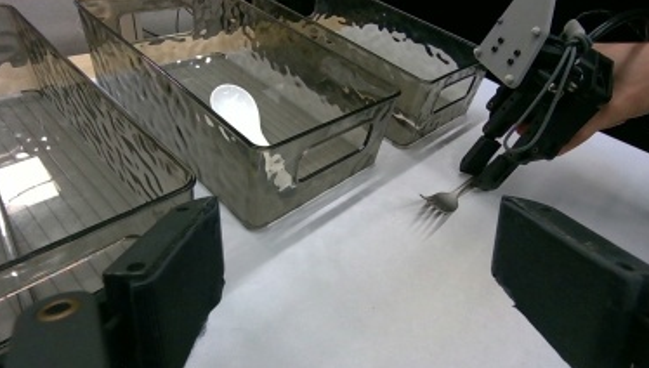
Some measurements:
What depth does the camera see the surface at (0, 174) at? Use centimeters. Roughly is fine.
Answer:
27 cm
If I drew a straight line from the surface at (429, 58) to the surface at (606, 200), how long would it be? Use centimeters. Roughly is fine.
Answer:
26 cm
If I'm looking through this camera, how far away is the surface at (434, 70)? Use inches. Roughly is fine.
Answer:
19 in
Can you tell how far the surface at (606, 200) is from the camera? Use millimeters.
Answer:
388 mm
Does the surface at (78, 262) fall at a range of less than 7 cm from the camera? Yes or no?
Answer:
No
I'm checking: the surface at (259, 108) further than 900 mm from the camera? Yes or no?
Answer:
No
